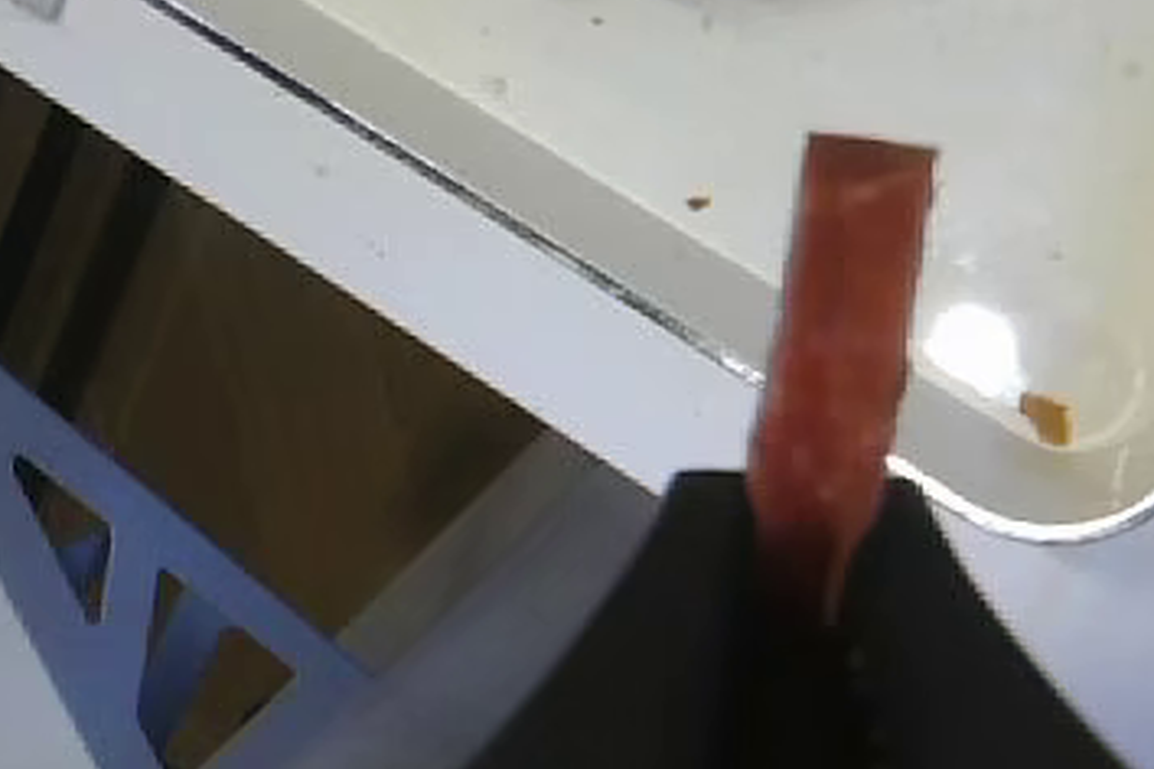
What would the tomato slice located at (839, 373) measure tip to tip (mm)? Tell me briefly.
31 millimeters, roughly.
